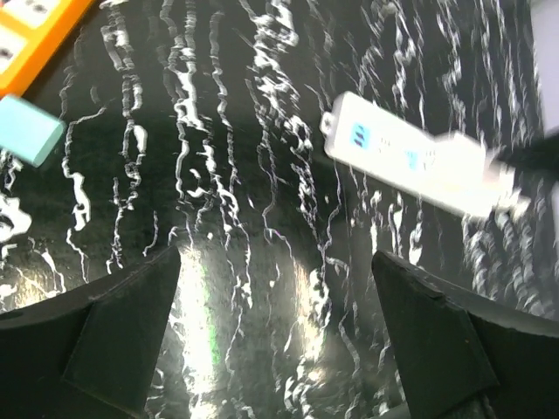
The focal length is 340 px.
Operator: Along the camera's depth axis, is the blurred strip located at <410, 161> closer or farther than the pale blue block located at <26, 131>?
A: farther
B: closer
Robot: A
Operator: Gripper fingertips to the orange socket strip located at <35, 26>, straight line: more than 200mm?
A: Yes
B: No
Robot: A
Operator: For the pale blue block located at <26, 131> to end up at the blurred strip located at <410, 161>, does it shift right or left?
A: left
B: right
Robot: B
